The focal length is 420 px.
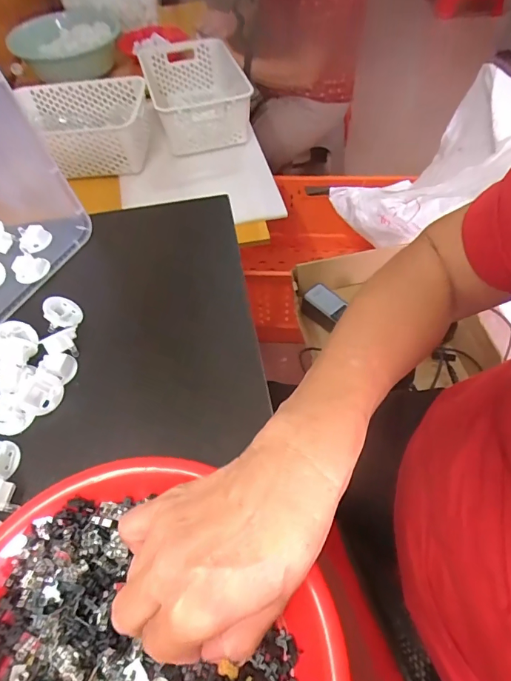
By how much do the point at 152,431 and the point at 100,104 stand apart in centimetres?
76.6

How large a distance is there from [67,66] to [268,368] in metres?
1.03

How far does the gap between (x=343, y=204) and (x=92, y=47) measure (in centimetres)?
82.5

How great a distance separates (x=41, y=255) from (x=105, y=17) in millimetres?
1129

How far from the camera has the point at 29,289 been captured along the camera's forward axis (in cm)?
40.1

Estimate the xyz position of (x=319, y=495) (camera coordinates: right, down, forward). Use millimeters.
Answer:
(31, 75, 202)

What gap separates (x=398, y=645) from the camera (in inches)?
17.61

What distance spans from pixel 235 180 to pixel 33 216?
1.743ft

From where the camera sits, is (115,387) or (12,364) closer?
(12,364)

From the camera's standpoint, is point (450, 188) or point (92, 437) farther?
point (450, 188)

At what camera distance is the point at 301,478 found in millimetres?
202

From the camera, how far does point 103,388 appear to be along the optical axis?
55.0 centimetres

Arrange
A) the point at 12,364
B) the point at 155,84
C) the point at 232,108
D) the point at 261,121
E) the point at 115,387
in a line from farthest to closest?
1. the point at 261,121
2. the point at 155,84
3. the point at 232,108
4. the point at 115,387
5. the point at 12,364

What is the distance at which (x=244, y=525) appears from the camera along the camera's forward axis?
192 mm

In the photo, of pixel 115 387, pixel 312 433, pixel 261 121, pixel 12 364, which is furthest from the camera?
pixel 261 121

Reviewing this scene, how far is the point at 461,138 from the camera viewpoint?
1.02 m

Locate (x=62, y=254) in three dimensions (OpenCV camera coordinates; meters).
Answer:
(-0.197, -0.088, 0.426)

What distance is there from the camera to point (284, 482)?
0.20 m

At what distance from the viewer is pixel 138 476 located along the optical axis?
0.28 m

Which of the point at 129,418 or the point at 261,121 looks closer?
the point at 129,418

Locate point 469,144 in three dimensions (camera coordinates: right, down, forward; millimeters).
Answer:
(533, -487, 1036)

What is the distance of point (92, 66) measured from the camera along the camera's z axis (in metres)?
1.17

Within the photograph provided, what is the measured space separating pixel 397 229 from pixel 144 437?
675 millimetres
